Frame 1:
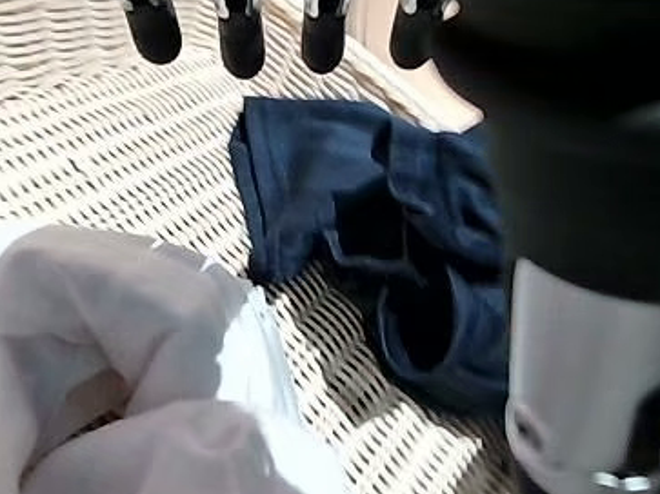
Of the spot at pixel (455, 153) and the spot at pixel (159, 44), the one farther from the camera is the spot at pixel (455, 153).
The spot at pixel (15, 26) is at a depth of 23 centimeters.
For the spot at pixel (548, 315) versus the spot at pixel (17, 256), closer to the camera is the spot at pixel (548, 315).
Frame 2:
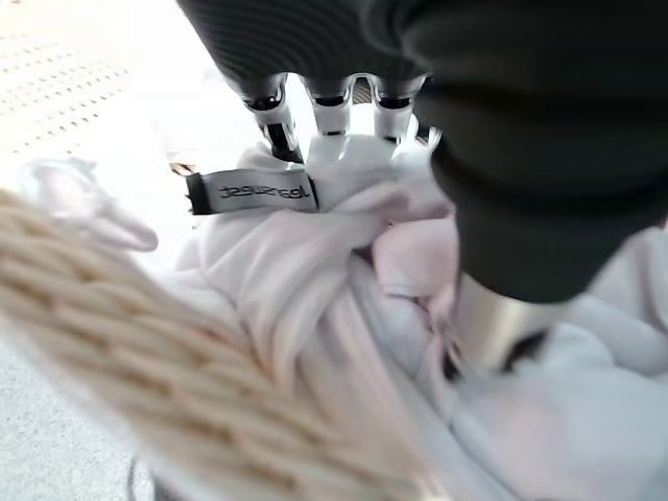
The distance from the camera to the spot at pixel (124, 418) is 7 centimeters.
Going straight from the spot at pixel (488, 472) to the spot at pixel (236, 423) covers 8 centimeters.
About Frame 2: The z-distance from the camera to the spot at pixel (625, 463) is 12 centimeters.
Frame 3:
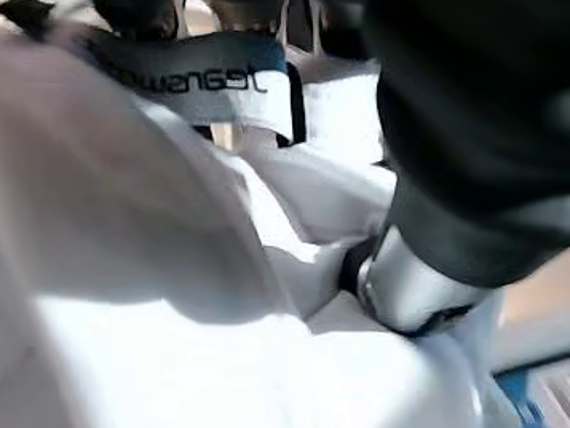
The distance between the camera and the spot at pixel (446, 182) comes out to 7 centimeters.
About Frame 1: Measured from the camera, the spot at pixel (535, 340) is 8 centimeters away.
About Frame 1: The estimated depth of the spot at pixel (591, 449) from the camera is 8 centimeters.
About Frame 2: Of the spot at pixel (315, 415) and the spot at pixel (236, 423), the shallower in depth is the spot at pixel (236, 423).
